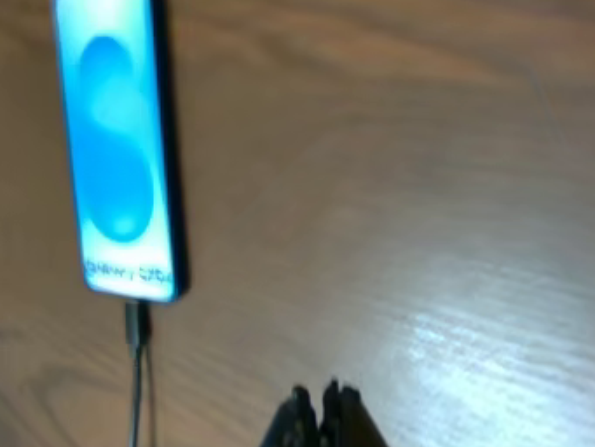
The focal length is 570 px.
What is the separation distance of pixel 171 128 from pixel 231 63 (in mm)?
46

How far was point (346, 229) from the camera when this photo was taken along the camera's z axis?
22.6 cm

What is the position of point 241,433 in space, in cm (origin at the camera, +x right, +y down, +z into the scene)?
(-2.7, 10.3, 27.5)

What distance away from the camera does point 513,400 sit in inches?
7.78

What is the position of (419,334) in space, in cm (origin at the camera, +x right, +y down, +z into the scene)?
(4.7, 4.2, 21.4)

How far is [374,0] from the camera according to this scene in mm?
206

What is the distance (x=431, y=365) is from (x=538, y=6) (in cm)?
12.9

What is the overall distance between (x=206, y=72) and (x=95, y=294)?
150 millimetres

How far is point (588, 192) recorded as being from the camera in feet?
0.574

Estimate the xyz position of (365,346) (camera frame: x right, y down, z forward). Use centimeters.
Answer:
(2.8, 5.0, 22.8)

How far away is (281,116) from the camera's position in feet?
0.770

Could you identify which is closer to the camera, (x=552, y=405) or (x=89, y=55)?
(x=552, y=405)

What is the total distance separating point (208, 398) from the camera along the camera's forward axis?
28.5 centimetres

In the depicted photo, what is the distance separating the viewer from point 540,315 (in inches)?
7.42

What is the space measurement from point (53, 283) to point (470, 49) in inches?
10.95

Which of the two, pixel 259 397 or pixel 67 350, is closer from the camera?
pixel 259 397

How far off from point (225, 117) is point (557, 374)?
16.6cm

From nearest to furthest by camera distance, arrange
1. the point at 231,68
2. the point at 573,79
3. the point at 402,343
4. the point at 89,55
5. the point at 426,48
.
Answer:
the point at 573,79 < the point at 426,48 < the point at 402,343 < the point at 231,68 < the point at 89,55

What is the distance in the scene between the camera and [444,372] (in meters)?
0.211

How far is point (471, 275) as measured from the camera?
0.200m

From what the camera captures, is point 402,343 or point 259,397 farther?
point 259,397

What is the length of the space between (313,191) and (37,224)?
20.2 centimetres

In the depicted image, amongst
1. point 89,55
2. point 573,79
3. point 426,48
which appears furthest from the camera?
point 89,55
